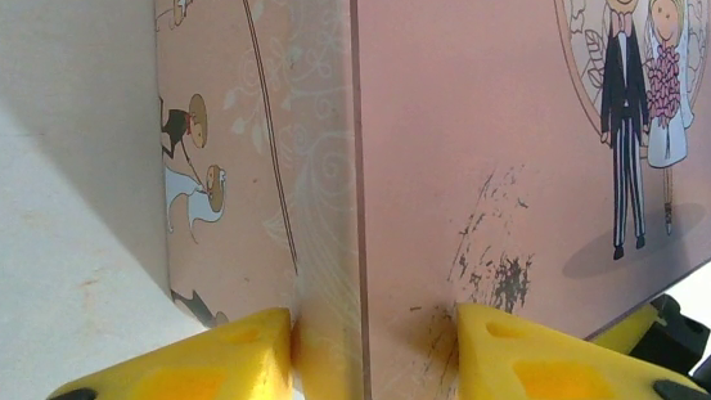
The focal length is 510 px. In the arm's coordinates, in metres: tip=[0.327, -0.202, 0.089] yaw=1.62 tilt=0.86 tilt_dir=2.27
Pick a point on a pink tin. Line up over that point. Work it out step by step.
Pink tin: at (491, 68)
Spot straight below the gripper: (370, 332)
Gap right in the picture ~ 0.022 m
Gap up in the picture ~ 0.050 m
Picture right, in the arm's axes = (cos(yaw), sin(yaw)) = (cos(1.62), sin(1.62)) = (-0.049, 0.999)
Picture up, in the arm's axes = (-sin(yaw), cos(yaw)) = (-0.999, -0.049)
Move = gap right * picture right + gap up * picture up = 0.022 * (-0.049, 0.999) + 0.050 * (-0.999, -0.049) = (-0.051, 0.020) m
Goal = tip + move = (0.327, -0.202) + (-0.051, 0.020) = (0.276, -0.182) m
Distance to move = sqrt((-0.051)**2 + 0.020**2) = 0.055 m
Lined up before moving (within 0.02 m)? 0.055 >= 0.02, so no
